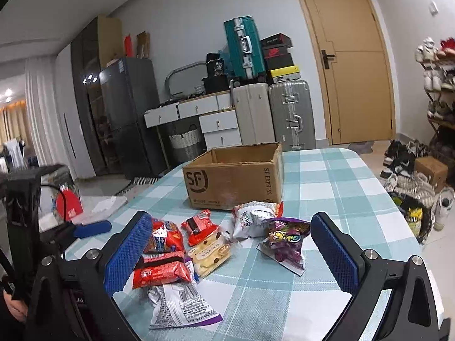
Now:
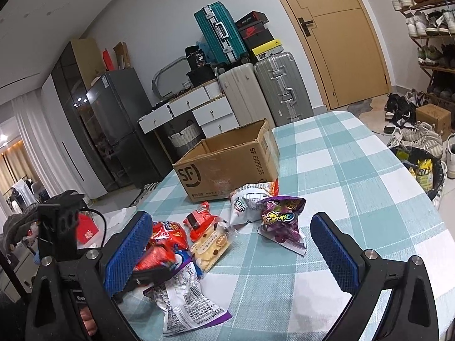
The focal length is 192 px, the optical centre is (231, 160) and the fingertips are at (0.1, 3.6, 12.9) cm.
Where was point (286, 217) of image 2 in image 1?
[292, 238]
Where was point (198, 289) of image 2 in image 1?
[195, 288]
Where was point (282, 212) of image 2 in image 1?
[289, 233]
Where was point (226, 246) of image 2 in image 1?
[227, 256]
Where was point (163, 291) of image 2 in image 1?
[159, 285]
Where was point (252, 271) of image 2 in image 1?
[249, 283]
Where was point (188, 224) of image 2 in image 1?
[188, 228]
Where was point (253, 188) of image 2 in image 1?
[260, 205]
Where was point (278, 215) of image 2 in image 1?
[284, 235]
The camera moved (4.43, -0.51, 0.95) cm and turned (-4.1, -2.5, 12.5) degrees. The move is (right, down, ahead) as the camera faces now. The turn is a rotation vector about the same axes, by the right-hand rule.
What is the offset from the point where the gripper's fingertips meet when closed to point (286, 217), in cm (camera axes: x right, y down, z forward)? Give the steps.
In image 1: (292, 238)
Lens distortion: too large to triangulate
Depth by eye ≈ 23.6 cm
Right of the camera ≈ 7.1 cm
Down from the camera ≈ 7.4 cm
Offset = (right, down, depth) - fingertips = (7.1, 7.4, 23.6) - (0.1, 3.6, 12.9) = (7.0, 3.8, 10.7) cm
Between the fingers? no
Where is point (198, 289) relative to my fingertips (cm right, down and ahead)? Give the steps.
In image 1: (195, 288)
Lens distortion: too large to triangulate
Depth by eye ≈ 20.5 cm
Right of the camera ≈ -4.3 cm
Down from the camera ≈ 16.6 cm
Offset = (right, down, depth) - fingertips = (-4.3, 16.6, 20.5) - (0.1, 3.6, 12.9) = (-4.4, 13.0, 7.6) cm
Between the fingers? no
